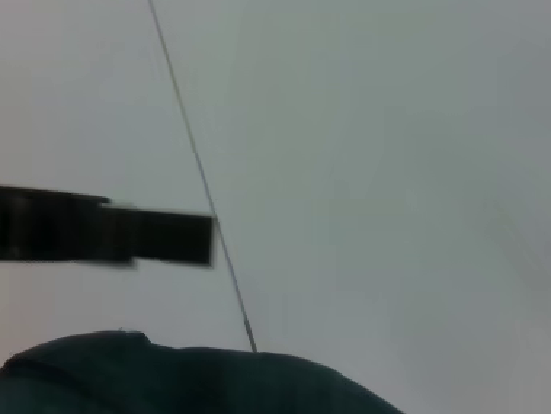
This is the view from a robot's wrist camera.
<question>Quick one: depth of the wall at x=428, y=118?</question>
<answer>Around 21.3 in.</answer>
<question>what is distance of pixel x=244, y=124 to the camera</question>
<answer>Roughly 26.0 in from the viewpoint.</answer>
<question>Does the camera see pixel x=149, y=55 at a greater distance than pixel x=63, y=281? True or false?</question>
<answer>False.</answer>
